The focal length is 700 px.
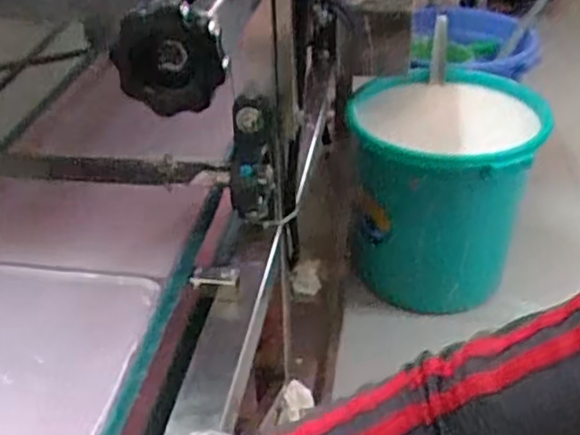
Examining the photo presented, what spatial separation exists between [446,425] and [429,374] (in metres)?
0.028

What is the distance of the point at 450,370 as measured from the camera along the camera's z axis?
37.2 centimetres

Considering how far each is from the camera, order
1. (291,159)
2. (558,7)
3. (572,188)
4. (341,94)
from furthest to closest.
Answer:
(558,7) > (572,188) > (341,94) > (291,159)

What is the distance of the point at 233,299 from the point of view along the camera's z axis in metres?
0.621

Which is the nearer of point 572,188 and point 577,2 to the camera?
point 572,188

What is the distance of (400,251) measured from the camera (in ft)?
3.803

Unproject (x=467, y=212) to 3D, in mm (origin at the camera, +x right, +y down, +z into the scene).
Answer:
(277, -8, 1103)

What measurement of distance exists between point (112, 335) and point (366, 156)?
716 millimetres

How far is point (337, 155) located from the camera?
3.938ft

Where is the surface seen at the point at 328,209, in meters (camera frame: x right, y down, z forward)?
(0.069, -0.014, 1.258)

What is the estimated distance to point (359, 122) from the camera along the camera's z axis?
46.82 inches

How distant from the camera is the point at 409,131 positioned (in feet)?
3.985

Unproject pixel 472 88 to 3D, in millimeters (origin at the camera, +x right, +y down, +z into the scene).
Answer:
(333, -235, 1286)

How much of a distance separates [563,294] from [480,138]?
585 millimetres

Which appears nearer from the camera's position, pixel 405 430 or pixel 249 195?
pixel 405 430

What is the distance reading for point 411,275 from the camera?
3.916ft

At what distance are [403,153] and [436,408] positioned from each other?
0.742m

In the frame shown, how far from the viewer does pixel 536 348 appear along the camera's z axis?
0.326 meters

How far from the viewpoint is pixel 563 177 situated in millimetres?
1614

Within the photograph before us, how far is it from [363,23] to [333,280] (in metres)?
0.431

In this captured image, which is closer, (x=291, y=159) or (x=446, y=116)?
(x=291, y=159)

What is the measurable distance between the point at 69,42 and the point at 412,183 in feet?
1.874

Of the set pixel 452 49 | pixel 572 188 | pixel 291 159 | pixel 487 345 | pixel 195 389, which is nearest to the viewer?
pixel 487 345
